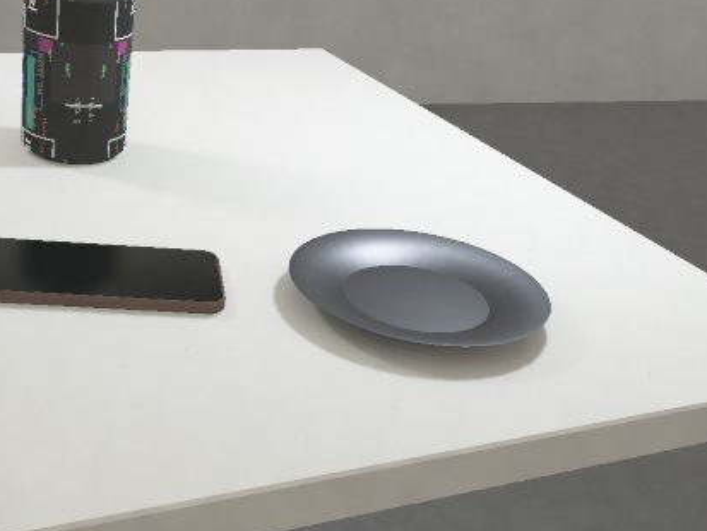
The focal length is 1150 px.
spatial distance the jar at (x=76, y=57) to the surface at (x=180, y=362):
30.9 centimetres
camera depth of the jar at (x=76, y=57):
82.7 centimetres
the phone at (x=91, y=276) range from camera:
68.2 centimetres
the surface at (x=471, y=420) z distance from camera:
61.5 centimetres
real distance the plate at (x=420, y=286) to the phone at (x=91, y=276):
21.2 centimetres
